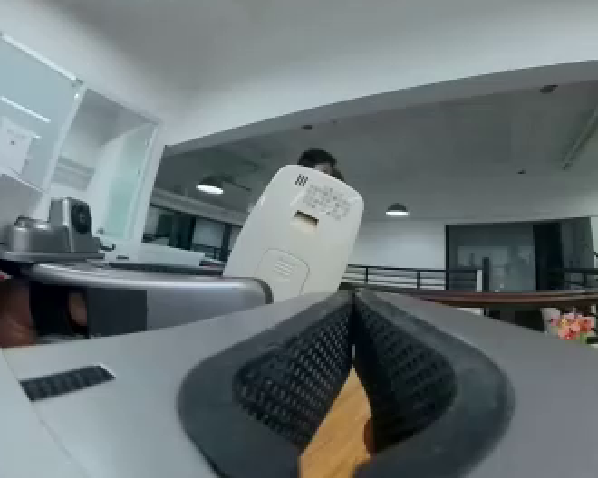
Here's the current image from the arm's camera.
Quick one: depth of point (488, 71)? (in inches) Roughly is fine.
Its depth is about 46 in.
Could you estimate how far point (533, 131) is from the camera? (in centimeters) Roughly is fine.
I'd say 334 cm.
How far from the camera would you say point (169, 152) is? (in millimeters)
3451 mm.
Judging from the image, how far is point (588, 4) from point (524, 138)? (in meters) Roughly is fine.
I'd say 3.56 m.
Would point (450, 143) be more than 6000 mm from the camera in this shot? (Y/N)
N
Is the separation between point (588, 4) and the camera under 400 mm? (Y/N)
N
